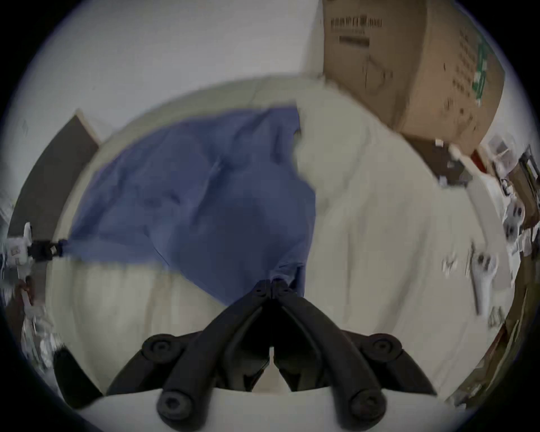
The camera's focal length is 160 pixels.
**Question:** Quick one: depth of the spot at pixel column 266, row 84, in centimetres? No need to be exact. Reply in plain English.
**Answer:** 39 cm, roughly.

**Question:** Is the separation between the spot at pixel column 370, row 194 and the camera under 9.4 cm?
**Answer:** no

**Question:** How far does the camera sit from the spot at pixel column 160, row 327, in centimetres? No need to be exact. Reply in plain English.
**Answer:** It's roughly 12 cm from the lens.

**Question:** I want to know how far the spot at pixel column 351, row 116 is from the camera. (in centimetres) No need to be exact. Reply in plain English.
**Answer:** Around 26 cm.

